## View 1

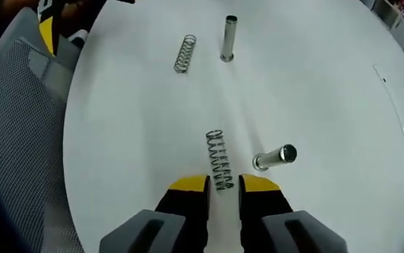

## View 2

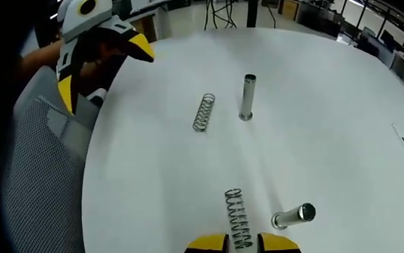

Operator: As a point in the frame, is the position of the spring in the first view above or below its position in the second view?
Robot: above
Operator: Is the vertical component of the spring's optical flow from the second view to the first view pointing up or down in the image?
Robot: up
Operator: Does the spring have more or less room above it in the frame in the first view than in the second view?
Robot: less
